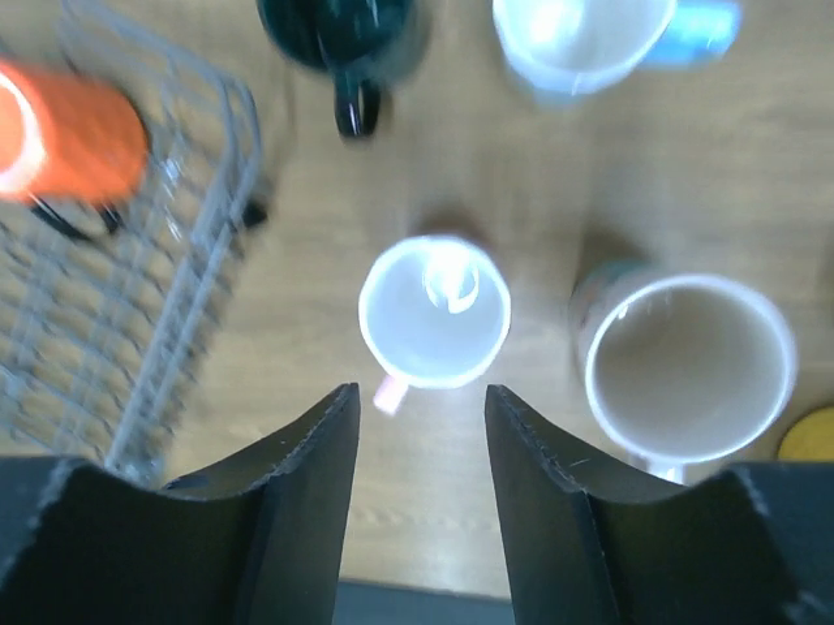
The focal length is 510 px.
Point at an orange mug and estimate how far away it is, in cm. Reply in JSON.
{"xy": [73, 139], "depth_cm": 33.0}
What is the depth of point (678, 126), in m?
0.34
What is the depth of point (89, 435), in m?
0.47
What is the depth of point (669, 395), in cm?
29.0
